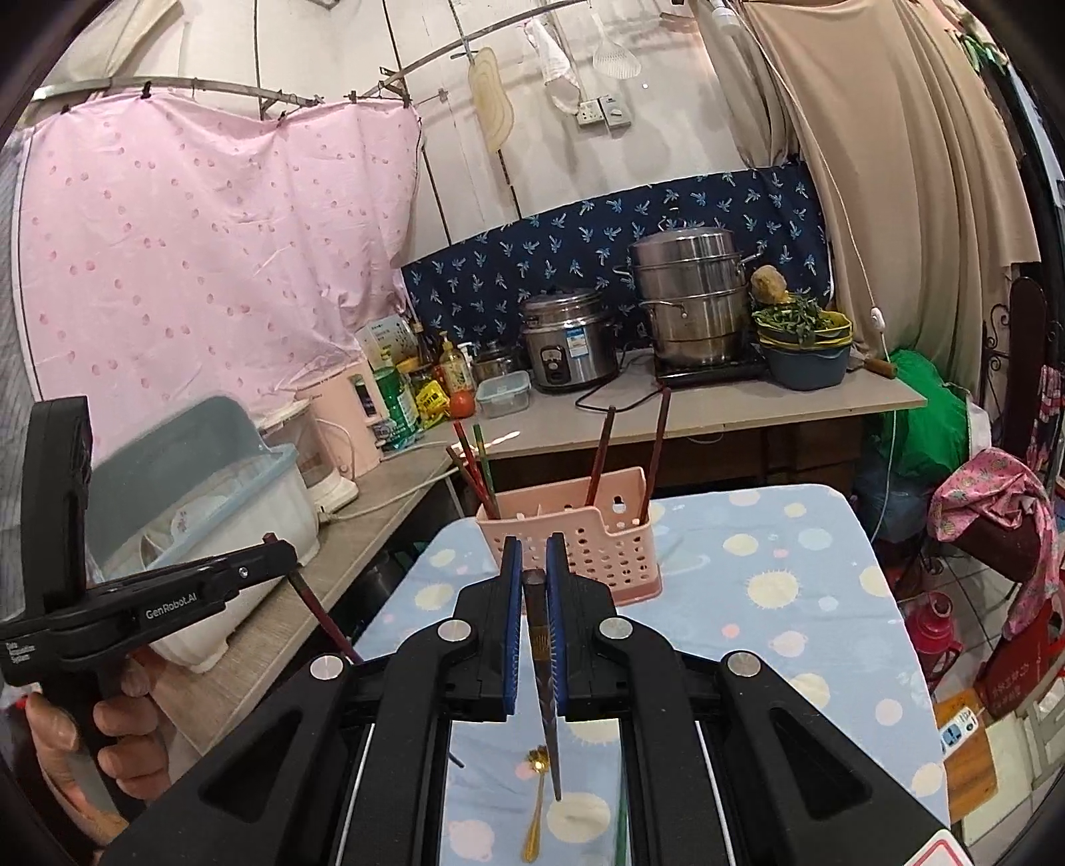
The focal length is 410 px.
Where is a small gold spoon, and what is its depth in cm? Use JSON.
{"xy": [538, 759], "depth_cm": 29.5}
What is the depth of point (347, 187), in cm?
101.1
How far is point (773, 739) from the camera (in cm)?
4.2
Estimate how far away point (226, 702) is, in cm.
32.5
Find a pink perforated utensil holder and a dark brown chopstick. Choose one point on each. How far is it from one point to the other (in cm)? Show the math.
Pink perforated utensil holder: at (608, 542), depth: about 42.2 cm
Dark brown chopstick: at (645, 506), depth: about 43.9 cm
Difference across the image: about 5.6 cm
Depth difference = 43.9 - 42.2 = 1.7 cm
Straight-line distance = sqrt(difference across the image^2 + depth difference^2) = sqrt(5.6^2 + 1.7^2) = 5.9 cm
